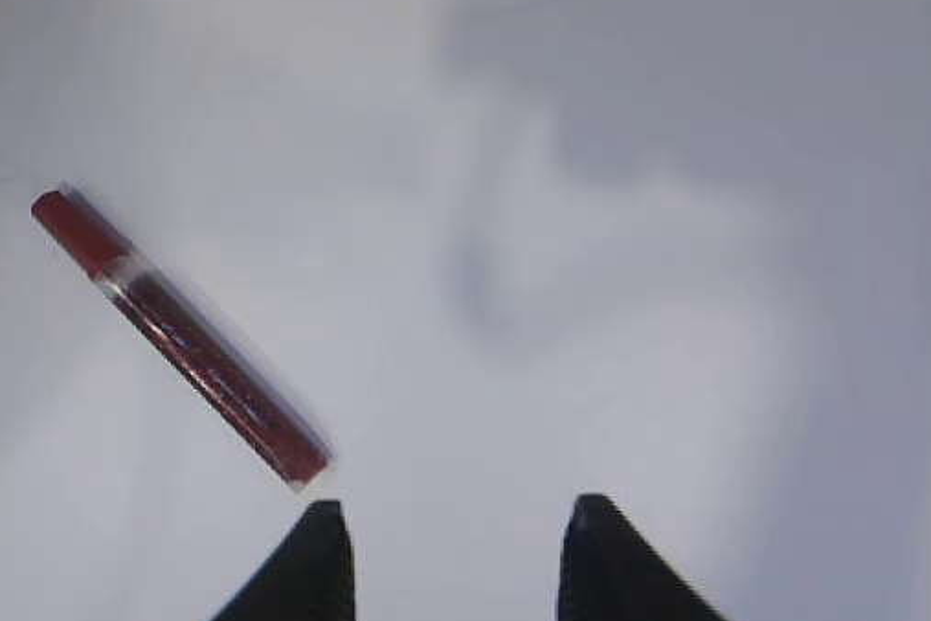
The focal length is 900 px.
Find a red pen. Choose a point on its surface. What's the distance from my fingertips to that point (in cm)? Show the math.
Where the fingertips would meet: at (450, 524), depth ≈ 12.1 cm
Red pen: at (118, 269), depth ≈ 30.0 cm
Ahead = object depth − fingertip depth = 30.0 − 12.1 = 17.9 cm
Right of the fingertips ≈ -11.2 cm
Down from the fingertips ≈ -4.7 cm
Distance = √(ahead² + right² + down²) = √(17.9² + (-11.2)² + (-4.7)²) = 21.6 cm
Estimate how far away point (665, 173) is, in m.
0.26
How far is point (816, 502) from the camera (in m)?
0.26
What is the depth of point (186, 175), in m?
0.30
